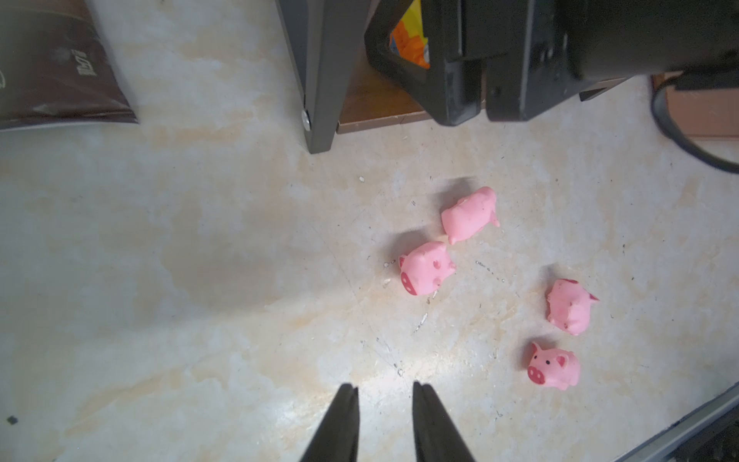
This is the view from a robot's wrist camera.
Now determine: pixel <608, 385> or pixel <393, 413>, which is farther from the camera?

Pixel <608, 385> is further away.

camera to pixel <69, 284> distance pls

About 14.0 centimetres from the camera.

For pixel <483, 29> and pixel <559, 375>, whose distance to the camera is larger?

Pixel <559, 375>, by depth.

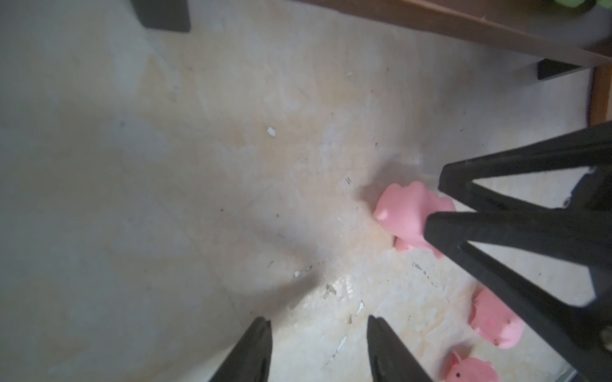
Now determine: pixel <86, 216> or pixel <319, 154>, which is farther from the camera?

Pixel <319, 154> is further away.

camera to pixel <162, 281> distance pls

About 8.0 centimetres from the camera.

For pixel <360, 34> and pixel <192, 197>, whose distance to the camera is larger?

Pixel <360, 34>, by depth.

